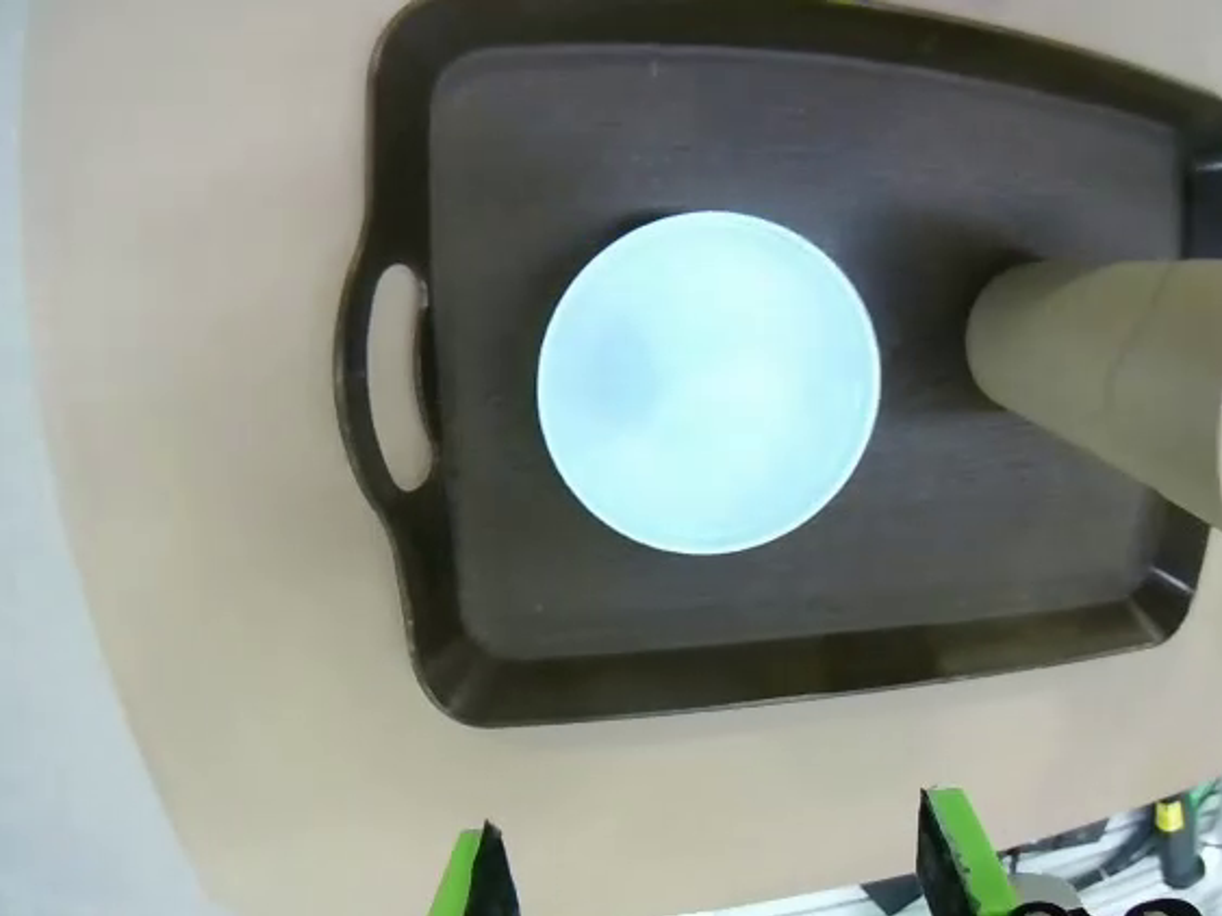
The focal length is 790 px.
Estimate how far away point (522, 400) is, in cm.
30.5
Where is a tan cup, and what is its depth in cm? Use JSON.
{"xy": [1218, 378], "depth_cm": 18.3}
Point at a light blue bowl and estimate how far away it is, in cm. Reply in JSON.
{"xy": [710, 380], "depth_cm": 29.7}
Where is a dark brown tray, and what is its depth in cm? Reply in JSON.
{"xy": [938, 153], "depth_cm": 30.3}
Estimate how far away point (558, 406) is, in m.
0.285
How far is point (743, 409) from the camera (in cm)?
30.0
